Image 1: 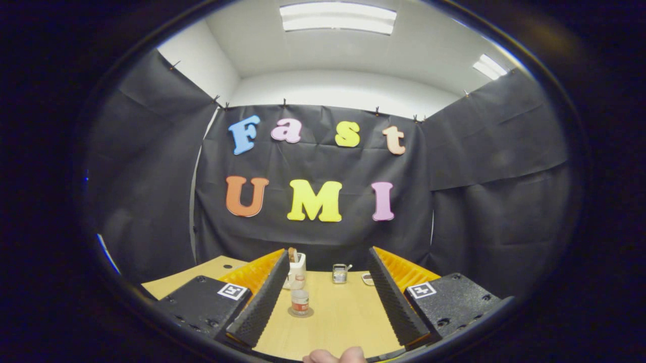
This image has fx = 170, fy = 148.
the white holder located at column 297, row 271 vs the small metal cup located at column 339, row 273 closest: the white holder
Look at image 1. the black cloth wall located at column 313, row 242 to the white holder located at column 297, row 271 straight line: 365 millimetres
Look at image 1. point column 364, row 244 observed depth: 998 millimetres
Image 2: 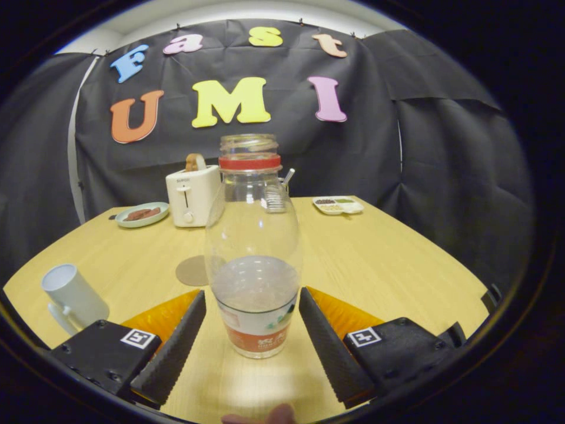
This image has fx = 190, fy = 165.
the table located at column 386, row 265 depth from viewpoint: 329 millimetres
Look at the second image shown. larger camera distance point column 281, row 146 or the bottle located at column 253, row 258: point column 281, row 146
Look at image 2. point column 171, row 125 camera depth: 694 millimetres
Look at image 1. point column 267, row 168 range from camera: 1129 millimetres
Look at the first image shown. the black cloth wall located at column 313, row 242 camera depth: 982 millimetres
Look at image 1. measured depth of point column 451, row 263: 747 millimetres
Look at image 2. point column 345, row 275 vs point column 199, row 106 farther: point column 199, row 106
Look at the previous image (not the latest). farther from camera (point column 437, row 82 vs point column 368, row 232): point column 437, row 82
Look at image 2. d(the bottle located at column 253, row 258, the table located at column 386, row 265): 329 millimetres
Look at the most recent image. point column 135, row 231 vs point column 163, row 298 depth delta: 211 millimetres
